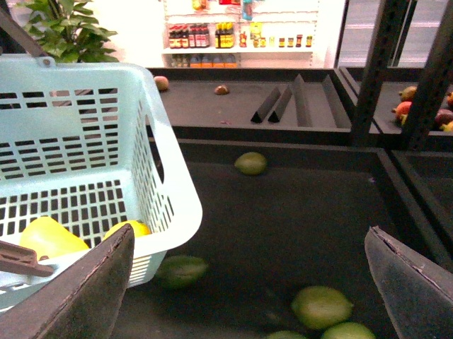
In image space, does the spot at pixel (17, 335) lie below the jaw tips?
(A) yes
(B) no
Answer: (A) yes
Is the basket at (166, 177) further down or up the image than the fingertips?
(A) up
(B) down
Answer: (A) up
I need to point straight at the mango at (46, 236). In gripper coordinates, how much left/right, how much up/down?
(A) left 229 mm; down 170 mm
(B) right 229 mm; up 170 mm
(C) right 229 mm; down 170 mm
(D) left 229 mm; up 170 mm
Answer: (A) left 229 mm; down 170 mm
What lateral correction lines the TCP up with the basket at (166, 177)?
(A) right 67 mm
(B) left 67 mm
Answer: (B) left 67 mm
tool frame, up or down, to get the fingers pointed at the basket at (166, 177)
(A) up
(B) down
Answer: (B) down
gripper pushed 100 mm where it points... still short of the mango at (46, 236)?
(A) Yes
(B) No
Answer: (A) Yes
